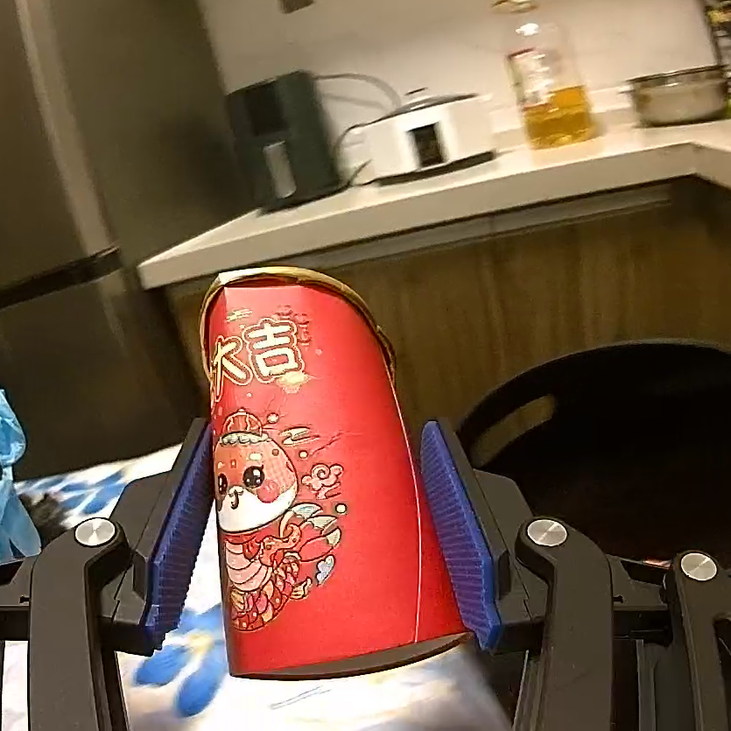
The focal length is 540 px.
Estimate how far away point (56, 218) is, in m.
0.875
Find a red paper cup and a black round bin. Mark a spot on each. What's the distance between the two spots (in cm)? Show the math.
Red paper cup: at (319, 488), depth ≈ 9.5 cm
Black round bin: at (660, 445), depth ≈ 33.4 cm
Offset across the image ≈ 26.9 cm
Depth offset = 33.4 - 9.5 = 23.9 cm
Total distance = sqrt(offset across the image^2 + depth offset^2) = sqrt(26.9^2 + 23.9^2) = 36.0 cm
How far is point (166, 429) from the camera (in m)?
0.995
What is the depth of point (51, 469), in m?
1.155
